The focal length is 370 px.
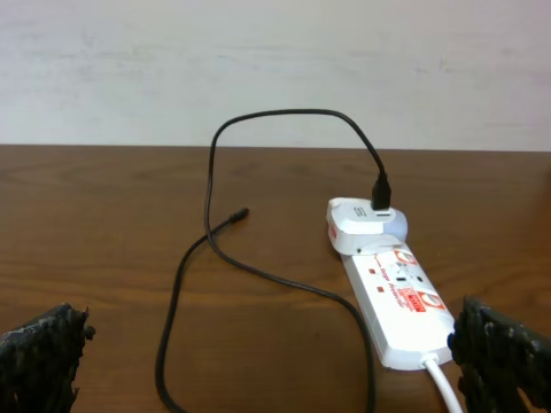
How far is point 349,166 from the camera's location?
1.841 ft

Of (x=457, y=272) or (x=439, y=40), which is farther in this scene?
(x=439, y=40)

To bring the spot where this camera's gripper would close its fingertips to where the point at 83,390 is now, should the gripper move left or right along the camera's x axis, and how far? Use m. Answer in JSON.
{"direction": "left", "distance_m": 0.129}

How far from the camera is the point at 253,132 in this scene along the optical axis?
597 mm

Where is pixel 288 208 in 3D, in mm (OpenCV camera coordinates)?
(16, 2, 457)

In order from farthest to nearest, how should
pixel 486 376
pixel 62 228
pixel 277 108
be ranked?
pixel 277 108
pixel 62 228
pixel 486 376

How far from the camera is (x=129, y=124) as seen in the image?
575 millimetres

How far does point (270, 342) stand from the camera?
29.2 centimetres

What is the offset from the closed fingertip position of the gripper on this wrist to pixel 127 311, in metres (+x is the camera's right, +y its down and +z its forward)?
(-0.121, 0.055, 0.216)

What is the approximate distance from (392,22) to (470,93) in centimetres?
17.4

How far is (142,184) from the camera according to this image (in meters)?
0.494

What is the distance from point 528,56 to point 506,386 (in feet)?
2.128

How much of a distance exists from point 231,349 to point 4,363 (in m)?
0.235

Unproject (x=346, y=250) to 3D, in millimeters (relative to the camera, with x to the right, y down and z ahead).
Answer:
(64, 40, 344)

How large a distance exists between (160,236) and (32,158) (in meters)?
0.300

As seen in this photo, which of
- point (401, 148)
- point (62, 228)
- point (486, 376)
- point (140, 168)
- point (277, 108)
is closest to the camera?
point (486, 376)

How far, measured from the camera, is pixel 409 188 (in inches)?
20.12

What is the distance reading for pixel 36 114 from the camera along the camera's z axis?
554mm

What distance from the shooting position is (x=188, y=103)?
1.856 feet

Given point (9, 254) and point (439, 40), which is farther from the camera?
point (439, 40)

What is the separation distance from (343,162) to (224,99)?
0.206 m

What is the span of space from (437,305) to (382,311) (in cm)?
4.5

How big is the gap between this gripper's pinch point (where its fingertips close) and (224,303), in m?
0.237

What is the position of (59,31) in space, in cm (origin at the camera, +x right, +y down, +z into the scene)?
(-30.0, -24.3, 49.9)

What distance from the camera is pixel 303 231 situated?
0.418 metres

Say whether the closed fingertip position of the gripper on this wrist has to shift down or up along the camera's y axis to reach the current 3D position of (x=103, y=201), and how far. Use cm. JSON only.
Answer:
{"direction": "up", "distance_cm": 4.1}

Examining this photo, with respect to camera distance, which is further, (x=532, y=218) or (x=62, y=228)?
(x=532, y=218)
